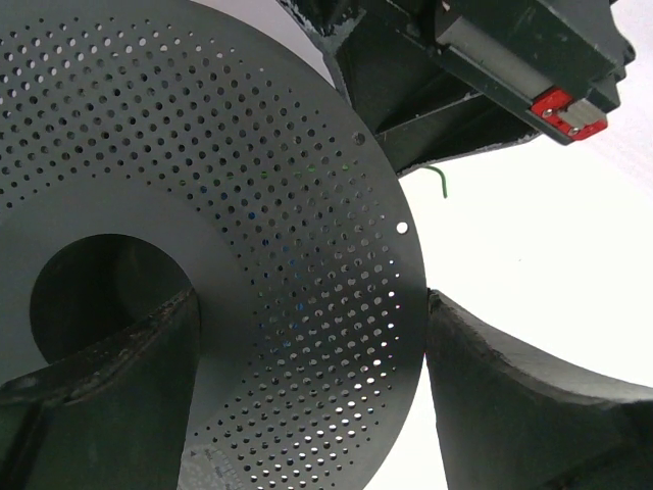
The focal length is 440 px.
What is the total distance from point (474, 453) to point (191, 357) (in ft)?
0.263

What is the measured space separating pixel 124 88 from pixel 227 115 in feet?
0.103

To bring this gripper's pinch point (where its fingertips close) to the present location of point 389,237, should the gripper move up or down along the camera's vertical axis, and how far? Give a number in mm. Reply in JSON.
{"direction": "up", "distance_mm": 21}

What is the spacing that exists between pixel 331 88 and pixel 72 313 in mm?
110

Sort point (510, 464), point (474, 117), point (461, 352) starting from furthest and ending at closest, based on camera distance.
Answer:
point (474, 117), point (461, 352), point (510, 464)

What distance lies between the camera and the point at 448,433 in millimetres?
117

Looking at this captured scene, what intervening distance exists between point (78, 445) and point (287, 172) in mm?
91

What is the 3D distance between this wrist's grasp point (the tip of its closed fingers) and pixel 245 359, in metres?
0.030

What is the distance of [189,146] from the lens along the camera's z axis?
133 mm

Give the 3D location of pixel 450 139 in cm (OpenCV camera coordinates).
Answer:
(4.0, -3.4, 14.1)

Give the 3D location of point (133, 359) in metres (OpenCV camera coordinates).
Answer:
(-0.040, 0.023, 0.088)

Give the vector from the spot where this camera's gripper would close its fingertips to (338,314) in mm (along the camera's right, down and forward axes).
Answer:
(8, 4, -9)

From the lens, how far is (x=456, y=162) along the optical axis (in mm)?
207

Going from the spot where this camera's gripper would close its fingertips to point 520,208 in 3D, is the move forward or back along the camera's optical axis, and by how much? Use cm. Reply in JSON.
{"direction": "forward", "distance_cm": 6.3}

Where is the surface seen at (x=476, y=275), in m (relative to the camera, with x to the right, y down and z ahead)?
(0.073, 0.015, 0.215)

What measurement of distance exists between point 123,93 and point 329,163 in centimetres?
6.5

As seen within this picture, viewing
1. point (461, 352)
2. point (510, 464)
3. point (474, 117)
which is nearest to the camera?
point (510, 464)

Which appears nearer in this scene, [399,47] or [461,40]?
[461,40]

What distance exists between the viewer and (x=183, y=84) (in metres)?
0.131

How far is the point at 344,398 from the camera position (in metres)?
0.143

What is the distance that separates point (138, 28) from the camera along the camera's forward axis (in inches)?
5.00

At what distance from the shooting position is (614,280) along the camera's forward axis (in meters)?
0.221

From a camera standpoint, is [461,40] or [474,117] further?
[474,117]

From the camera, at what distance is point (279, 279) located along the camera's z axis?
0.138 meters

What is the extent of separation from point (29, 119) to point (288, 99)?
0.256 feet

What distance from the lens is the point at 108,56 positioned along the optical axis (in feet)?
0.419

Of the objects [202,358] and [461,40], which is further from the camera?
[202,358]
